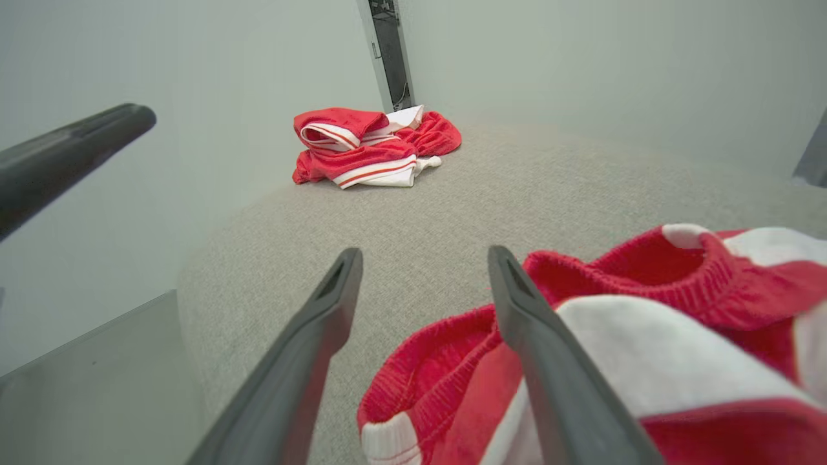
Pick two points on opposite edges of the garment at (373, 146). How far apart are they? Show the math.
Real size ≈ 19.7 cm
Opposite edges: (307, 149), (458, 144)
Size in the image = sqrt((458 - 307)^2 + (149 - 144)^2) = 151 px
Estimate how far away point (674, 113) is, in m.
0.538
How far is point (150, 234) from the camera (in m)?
0.709
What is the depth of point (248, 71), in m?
0.680
